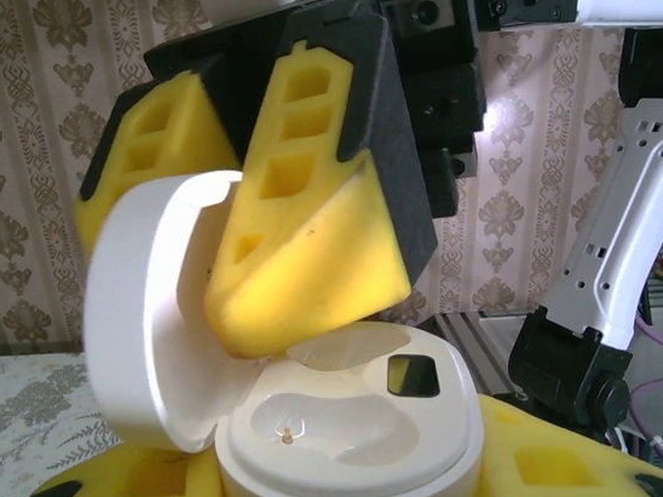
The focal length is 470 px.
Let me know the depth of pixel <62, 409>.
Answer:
About 21.5 in
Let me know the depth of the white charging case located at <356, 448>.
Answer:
About 2.5 in
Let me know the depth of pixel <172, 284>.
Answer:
About 2.5 in
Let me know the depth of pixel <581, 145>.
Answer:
About 25.7 in
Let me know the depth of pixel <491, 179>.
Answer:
About 26.0 in
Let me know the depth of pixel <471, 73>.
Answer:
About 4.8 in
